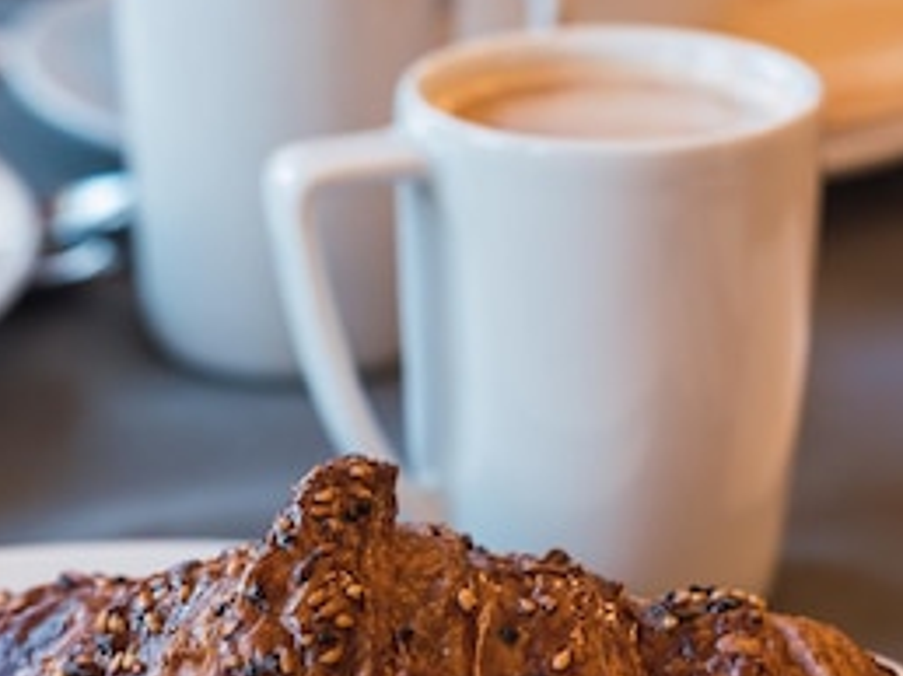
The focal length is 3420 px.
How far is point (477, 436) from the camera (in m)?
0.631
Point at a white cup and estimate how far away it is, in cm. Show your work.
Location: (586, 292)
Edge pixels: (516, 40), (663, 586)
Apparent size = sqrt((663 - 516)^2 + (586 - 40)^2) = 565 px
Actual size ≈ 10.2 cm
Depth = focal length * actual size / apparent size = 3420 * 10.2 / 565 = 61.7 cm
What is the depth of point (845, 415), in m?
0.732
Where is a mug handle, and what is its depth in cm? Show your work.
Location: (313, 274)
Edge pixels: (323, 138), (341, 450)
Apparent size = sqrt((341 - 323)^2 + (450 - 138)^2) = 313 px
Actual size ≈ 5.9 cm
Depth = focal length * actual size / apparent size = 3420 * 5.9 / 313 = 64.5 cm
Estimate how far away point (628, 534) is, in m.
0.625
